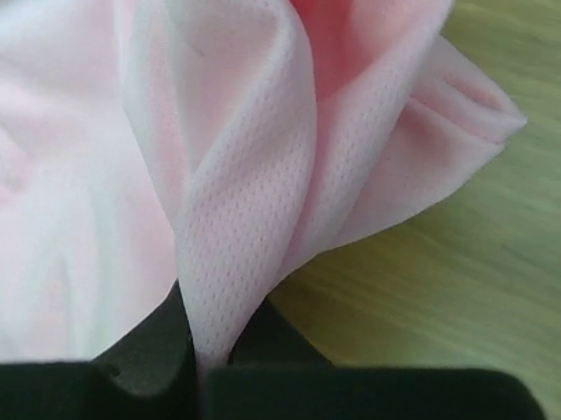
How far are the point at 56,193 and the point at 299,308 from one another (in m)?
0.117

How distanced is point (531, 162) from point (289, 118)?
0.476 feet

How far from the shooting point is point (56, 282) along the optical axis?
234 millimetres

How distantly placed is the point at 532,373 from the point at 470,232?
0.061m

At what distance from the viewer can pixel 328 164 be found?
0.105 meters

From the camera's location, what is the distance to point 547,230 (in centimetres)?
21.1

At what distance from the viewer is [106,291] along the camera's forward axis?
0.216 m

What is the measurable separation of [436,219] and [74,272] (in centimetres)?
15.1

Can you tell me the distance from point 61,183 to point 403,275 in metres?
0.149

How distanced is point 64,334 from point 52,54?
0.118 metres

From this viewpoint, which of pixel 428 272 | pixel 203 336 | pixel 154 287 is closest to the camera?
pixel 203 336

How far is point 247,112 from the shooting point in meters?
0.095

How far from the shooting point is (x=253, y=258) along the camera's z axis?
0.096 m

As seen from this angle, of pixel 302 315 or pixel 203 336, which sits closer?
pixel 203 336

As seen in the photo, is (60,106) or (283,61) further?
(60,106)

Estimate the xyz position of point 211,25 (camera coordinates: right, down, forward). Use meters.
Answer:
(-0.013, -0.034, 0.099)

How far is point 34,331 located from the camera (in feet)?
0.796

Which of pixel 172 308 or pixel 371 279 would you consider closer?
pixel 172 308

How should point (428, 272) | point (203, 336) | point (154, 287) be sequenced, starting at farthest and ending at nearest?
point (428, 272), point (154, 287), point (203, 336)

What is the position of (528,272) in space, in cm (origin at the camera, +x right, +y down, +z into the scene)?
(9.5, 2.4, 21.5)

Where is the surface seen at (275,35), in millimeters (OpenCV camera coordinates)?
(-1, -31, 95)

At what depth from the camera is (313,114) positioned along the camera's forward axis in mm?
100

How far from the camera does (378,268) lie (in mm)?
230
